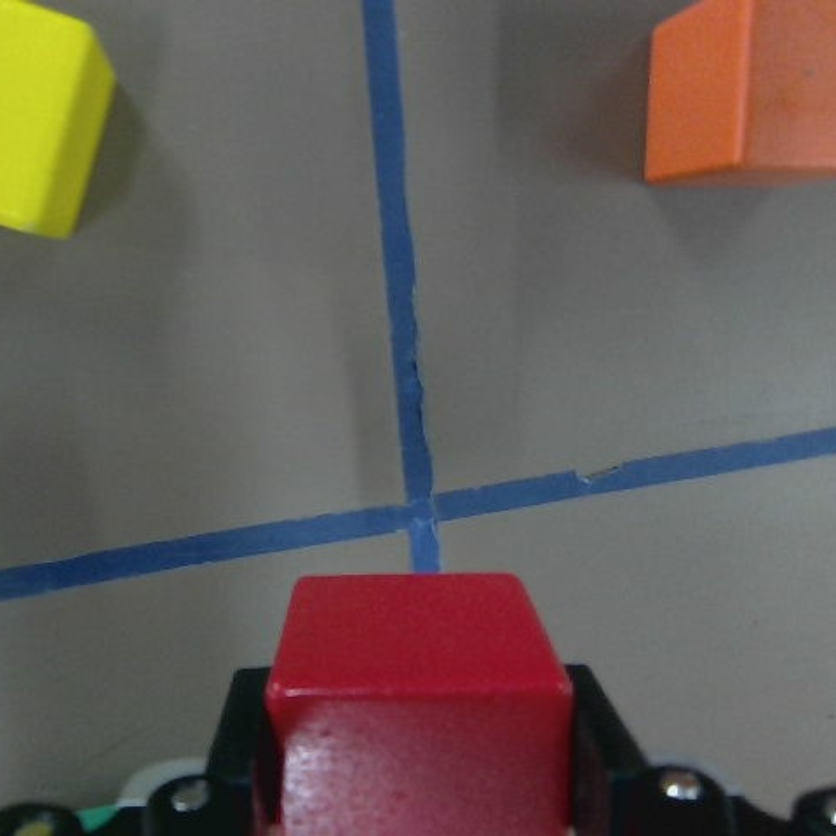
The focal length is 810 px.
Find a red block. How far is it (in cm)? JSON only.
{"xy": [420, 695], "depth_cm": 13.0}
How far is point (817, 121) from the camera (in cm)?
19.2
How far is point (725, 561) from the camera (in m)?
0.27
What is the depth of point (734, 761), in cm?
28.5
